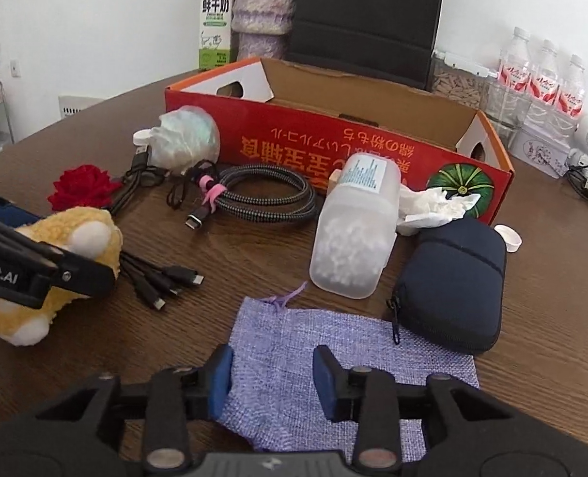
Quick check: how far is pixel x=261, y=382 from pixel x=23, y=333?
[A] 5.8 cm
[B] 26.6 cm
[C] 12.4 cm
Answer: C
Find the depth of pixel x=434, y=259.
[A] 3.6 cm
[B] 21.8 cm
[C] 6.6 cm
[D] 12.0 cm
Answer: B
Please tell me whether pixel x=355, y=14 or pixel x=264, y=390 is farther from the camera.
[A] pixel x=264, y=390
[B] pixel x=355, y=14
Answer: B
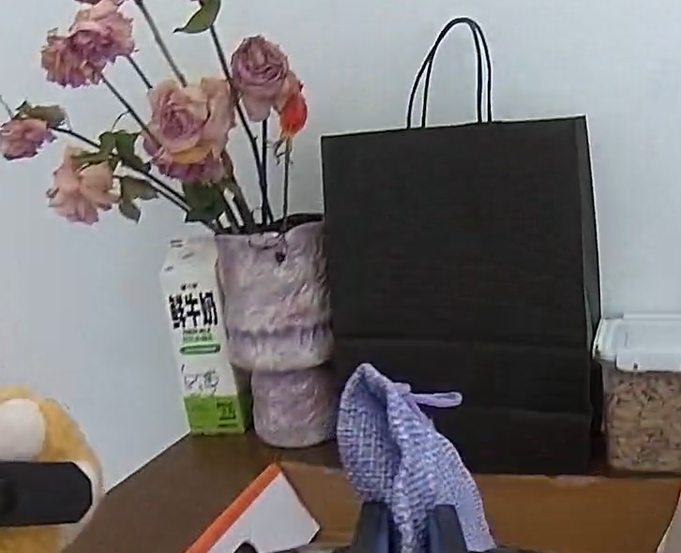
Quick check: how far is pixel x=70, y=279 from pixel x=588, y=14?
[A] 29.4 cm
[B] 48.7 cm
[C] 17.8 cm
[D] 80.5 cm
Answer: D
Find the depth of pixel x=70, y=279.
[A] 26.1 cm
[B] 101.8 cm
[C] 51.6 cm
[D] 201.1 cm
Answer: B
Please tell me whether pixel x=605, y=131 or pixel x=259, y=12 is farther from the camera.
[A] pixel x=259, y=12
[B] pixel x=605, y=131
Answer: A
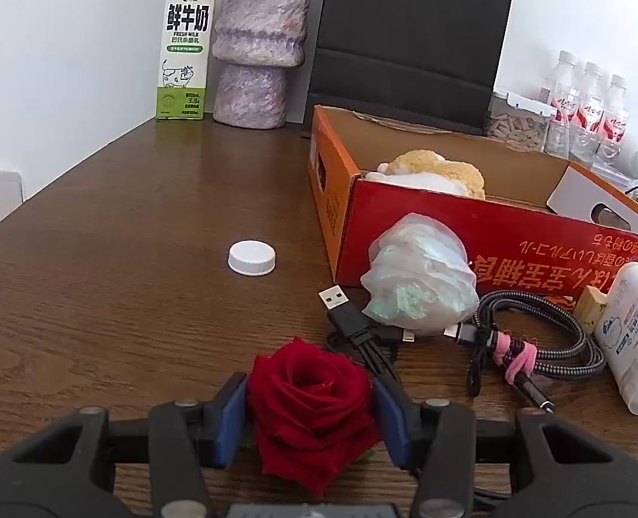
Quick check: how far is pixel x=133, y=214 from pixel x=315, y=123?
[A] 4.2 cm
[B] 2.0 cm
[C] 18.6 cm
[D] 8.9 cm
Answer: C
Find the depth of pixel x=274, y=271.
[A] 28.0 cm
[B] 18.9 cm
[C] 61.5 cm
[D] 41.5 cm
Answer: A
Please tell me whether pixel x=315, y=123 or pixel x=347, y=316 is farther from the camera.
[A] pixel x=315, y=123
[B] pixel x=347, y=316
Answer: A
